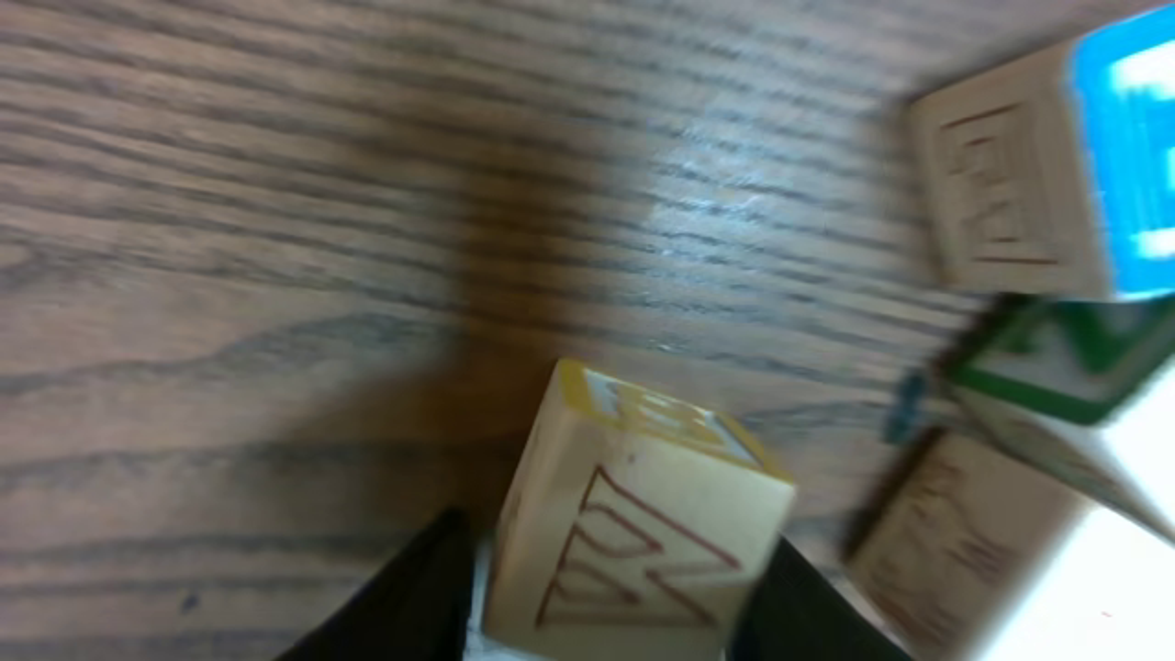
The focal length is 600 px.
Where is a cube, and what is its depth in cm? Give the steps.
Pixel: (1047, 134)
Opposite edges: (1042, 50), (1042, 292)
Span in the image = 292 - 50 = 242 px
Actual span: about 2.9 cm
Depth = focal length * actual span / span in the image = 600 * 2.9 / 242 = 7.2 cm
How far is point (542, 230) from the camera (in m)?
0.092
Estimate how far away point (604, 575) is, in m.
0.072
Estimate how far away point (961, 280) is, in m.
0.092
